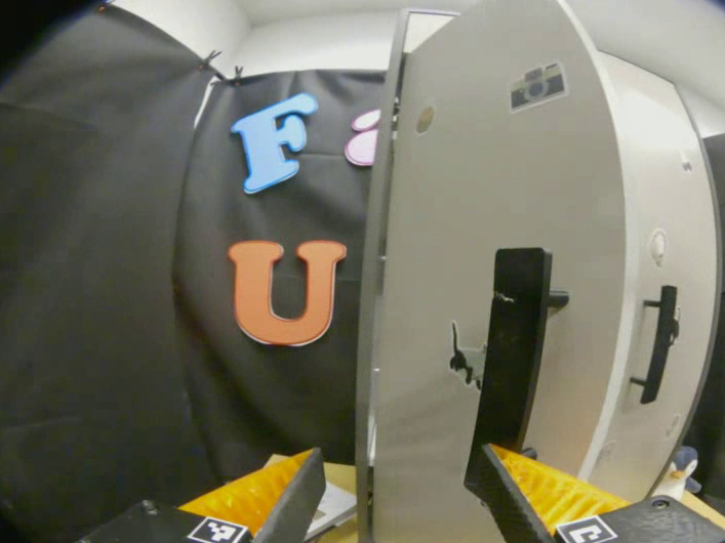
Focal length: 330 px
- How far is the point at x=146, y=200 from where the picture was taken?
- 708 millimeters.
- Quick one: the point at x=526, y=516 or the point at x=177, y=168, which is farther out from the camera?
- The point at x=177, y=168.
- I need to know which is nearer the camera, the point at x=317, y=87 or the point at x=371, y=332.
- The point at x=371, y=332.
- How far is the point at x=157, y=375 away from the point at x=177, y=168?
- 638 millimeters.
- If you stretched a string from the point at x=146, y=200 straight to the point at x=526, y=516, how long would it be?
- 947 millimeters.
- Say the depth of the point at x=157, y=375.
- 703 millimeters.
